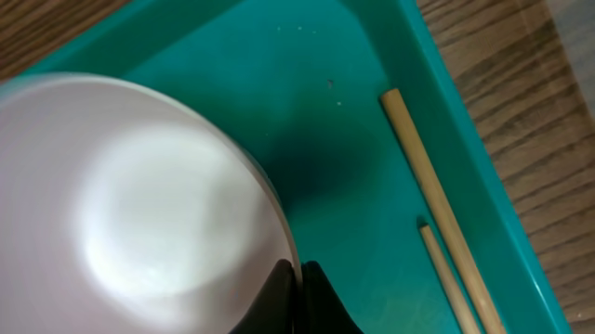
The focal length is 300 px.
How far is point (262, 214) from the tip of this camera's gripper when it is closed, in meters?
0.031

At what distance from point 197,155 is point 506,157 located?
121mm

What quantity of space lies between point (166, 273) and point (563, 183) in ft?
0.539

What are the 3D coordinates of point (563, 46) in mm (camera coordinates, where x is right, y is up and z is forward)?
(99, 45, 111)

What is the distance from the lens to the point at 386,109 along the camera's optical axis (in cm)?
11.6

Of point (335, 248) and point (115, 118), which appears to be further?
point (335, 248)

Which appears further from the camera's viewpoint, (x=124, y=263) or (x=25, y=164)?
(x=124, y=263)

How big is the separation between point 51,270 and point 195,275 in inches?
2.03

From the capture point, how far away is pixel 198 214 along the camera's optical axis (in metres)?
0.122

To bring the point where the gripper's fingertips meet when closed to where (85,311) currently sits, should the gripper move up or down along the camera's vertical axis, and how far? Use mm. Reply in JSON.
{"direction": "down", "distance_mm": 21}

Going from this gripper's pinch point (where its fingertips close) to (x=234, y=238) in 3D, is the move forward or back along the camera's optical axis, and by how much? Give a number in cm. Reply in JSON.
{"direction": "forward", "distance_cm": 2.7}

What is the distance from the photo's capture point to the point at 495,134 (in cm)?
11.8

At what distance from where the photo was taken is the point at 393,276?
129 millimetres

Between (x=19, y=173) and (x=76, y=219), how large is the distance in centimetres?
2.5

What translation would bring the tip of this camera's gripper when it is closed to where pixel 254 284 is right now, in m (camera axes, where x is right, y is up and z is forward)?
(-0.016, -0.012, 0.024)

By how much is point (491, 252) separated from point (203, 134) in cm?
11.9

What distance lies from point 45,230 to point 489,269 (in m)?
0.172

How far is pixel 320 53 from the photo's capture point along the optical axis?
11.9 centimetres

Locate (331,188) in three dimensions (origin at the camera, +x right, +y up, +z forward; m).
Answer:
(0.014, -0.009, 0.127)

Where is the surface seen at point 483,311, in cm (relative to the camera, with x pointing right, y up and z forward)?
(7.7, -5.9, 12.3)

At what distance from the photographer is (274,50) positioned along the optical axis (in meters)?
0.121

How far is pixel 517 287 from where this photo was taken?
0.374 feet

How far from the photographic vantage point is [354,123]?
0.122 metres

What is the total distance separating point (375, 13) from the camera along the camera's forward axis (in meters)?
0.110
